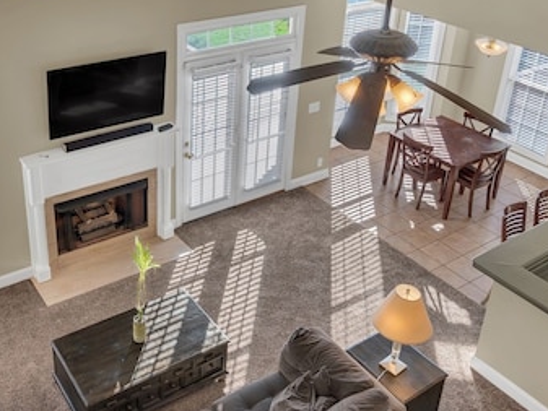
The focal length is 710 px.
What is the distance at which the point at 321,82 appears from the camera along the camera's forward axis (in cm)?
830

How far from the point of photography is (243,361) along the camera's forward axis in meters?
5.99

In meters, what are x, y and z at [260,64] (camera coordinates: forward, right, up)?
(7.70, -0.14, 1.53)

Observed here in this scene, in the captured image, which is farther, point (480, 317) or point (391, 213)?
point (391, 213)

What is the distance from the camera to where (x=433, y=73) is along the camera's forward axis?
10.0 meters

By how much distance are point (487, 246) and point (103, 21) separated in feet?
15.4

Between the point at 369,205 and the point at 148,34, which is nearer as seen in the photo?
the point at 148,34

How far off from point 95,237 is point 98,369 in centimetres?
226

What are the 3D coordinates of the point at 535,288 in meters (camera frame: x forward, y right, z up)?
(5.23, 1.93, -0.61)

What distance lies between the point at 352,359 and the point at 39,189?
327 centimetres

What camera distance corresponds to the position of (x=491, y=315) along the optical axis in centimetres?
579

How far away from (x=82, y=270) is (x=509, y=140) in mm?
6064

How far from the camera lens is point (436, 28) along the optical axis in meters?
9.89

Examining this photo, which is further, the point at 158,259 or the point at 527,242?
the point at 158,259

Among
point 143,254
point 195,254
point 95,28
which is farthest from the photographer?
point 195,254

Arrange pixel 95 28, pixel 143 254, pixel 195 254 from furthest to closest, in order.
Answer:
pixel 195 254
pixel 95 28
pixel 143 254

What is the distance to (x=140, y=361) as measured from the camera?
17.4ft

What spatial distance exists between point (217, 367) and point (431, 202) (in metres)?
4.12

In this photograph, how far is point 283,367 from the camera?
5128 mm

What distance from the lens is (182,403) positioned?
552 centimetres

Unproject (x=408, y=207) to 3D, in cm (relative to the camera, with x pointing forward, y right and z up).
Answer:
(862, 164, -2)

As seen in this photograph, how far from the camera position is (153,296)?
6.70 meters

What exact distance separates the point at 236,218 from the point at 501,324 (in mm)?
3389
